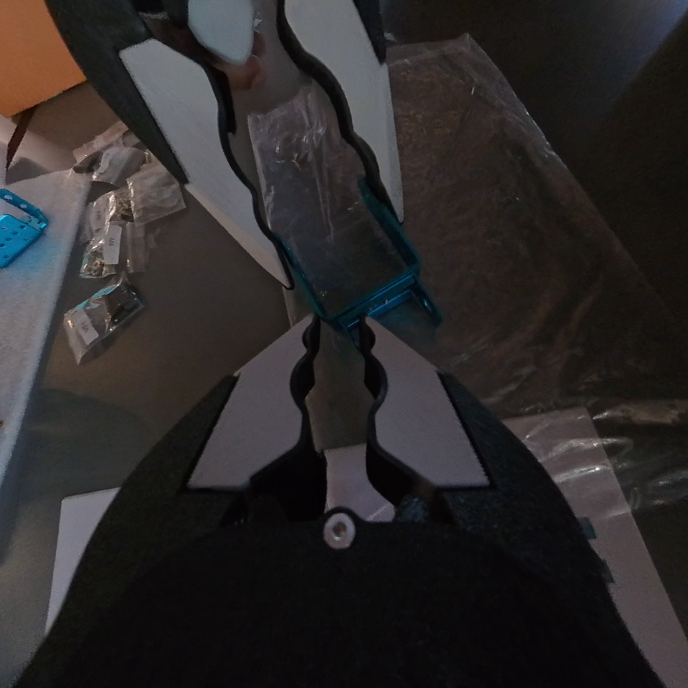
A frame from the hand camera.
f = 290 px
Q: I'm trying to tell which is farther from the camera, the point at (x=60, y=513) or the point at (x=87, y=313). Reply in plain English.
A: the point at (x=87, y=313)
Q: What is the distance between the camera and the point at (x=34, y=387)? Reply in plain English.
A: Approximately 204 mm.
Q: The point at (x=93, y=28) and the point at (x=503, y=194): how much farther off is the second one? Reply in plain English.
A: 74 mm farther.
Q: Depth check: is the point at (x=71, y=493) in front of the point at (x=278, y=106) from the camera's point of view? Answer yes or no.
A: Yes.
